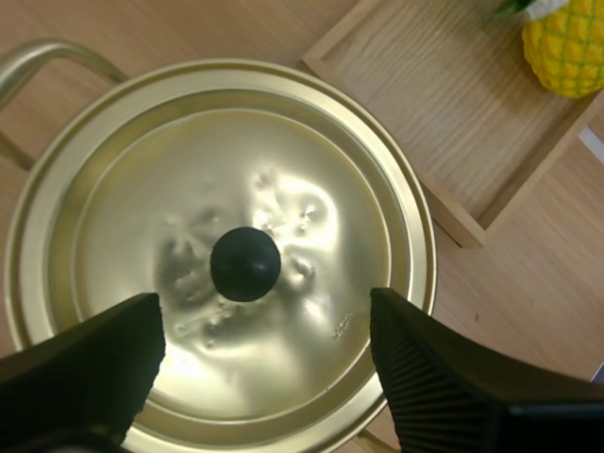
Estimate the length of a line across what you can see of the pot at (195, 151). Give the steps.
Physical size ≈ 16.9 cm
Opposite edges: (8, 246), (433, 246)
Size in pixels = 433 − 8 = 425 px
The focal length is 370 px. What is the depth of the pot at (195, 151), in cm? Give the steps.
Distance = focal length × physical size ÷ size in pixels = 370 × 16.9 ÷ 425 = 14.7 cm
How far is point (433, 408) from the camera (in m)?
0.072
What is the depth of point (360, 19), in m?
0.232
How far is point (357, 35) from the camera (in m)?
0.231
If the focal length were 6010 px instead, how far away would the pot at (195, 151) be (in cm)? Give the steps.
Distance = focal length × physical size ÷ size in pixels = 6010 × 16.9 ÷ 425 = 239.0 cm
